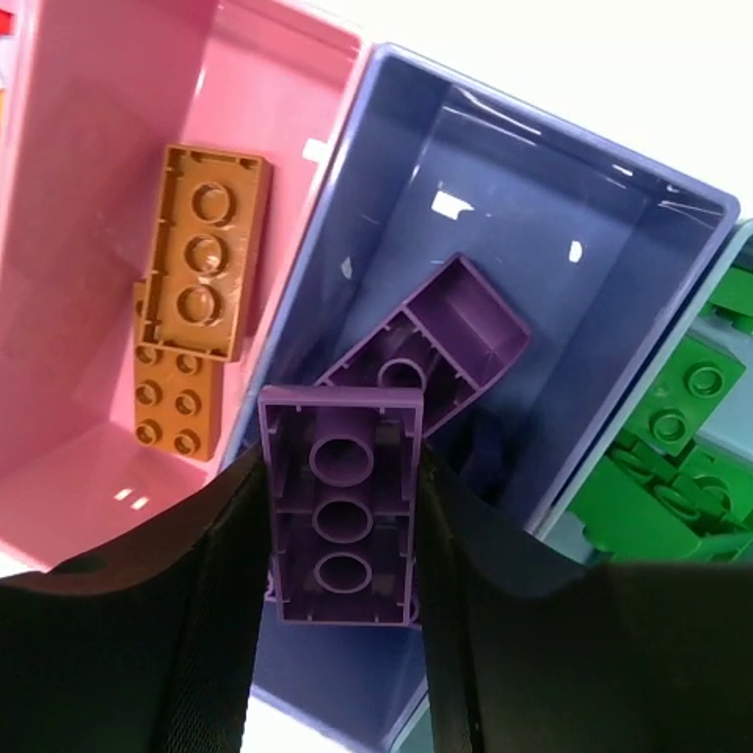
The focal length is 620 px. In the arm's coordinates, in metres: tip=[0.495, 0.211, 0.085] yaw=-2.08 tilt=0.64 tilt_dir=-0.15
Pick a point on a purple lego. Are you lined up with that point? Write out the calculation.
Purple lego: pixel (342, 446)
Where the gripper would land if lowered straight down: (346, 454)
Gap right in the picture ≈ 0.002 m
Gap up in the picture ≈ 0.006 m
Picture right, in the arm's axes = (cos(yaw), sin(yaw)) = (cos(-2.08), sin(-2.08)) = (-0.487, -0.873)
Picture up, in the arm's axes = (-sin(yaw), cos(yaw)) = (0.873, -0.487)
Move = gap right × picture right + gap up × picture up = 0.002 × (-0.487, -0.873) + 0.006 × (0.873, -0.487) = (0.004, -0.005) m
New position = tip + move = (0.495, 0.211) + (0.004, -0.005) = (0.499, 0.206) m
Distance to move = √(0.004² + (-0.005)²) = 0.006 m
Lined up (within 0.02 m)? 0.006 < 0.02, so yes
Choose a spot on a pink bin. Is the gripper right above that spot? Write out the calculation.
Pink bin: pixel (0, 400)
Where the gripper would land if lowered straight down: (346, 454)
Gap right in the picture ≈ -0.108 m
Gap up in the picture ≈ 0.002 m
Picture right, in the arm's axes = (cos(yaw), sin(yaw)) = (cos(-2.08), sin(-2.08)) = (-0.487, -0.873)
Picture up, in the arm's axes = (-sin(yaw), cos(yaw)) = (0.873, -0.487)
Move = gap right × picture right + gap up × picture up = -0.108 × (-0.487, -0.873) + 0.002 × (0.873, -0.487) = (0.054, 0.093) m
New position = tip + move = (0.495, 0.211) + (0.054, 0.093) = (0.549, 0.304) m
Distance to move = √(0.054² + 0.093²) = 0.108 m
Lined up (within 0.02 m)? 0.108 ≥ 0.02, so no
